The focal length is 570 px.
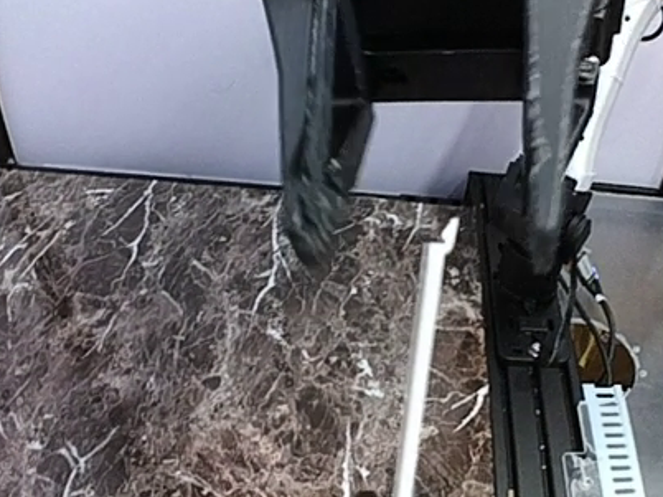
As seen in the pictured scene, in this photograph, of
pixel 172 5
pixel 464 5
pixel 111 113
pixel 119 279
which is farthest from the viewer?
pixel 111 113

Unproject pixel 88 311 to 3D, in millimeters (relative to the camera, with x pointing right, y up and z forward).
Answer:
(-249, -66, 543)

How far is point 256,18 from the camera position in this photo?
0.633 meters

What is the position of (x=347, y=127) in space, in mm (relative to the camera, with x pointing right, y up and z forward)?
(4, 29, 135)

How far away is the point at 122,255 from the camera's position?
606mm

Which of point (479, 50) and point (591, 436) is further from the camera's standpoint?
point (591, 436)

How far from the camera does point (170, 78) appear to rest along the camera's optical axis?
0.702 meters

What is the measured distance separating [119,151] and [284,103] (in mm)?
759

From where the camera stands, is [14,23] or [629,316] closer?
[629,316]

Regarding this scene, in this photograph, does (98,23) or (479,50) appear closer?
(479,50)

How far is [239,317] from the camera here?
541 millimetres

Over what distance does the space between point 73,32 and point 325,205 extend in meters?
0.721

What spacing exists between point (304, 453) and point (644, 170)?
22.99 inches

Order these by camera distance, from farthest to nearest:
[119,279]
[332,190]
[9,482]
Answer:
[119,279] > [9,482] > [332,190]

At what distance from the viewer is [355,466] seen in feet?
1.389

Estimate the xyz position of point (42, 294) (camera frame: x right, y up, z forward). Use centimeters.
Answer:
(-31.2, -5.3, 55.6)

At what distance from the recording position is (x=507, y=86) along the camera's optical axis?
15.3cm

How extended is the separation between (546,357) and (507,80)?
1.293 feet

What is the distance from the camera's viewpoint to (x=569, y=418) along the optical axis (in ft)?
1.481

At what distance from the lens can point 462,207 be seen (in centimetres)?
68.4

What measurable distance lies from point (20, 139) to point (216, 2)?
1.382ft

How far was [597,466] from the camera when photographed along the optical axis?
1.332 ft

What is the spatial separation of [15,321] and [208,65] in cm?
38.5
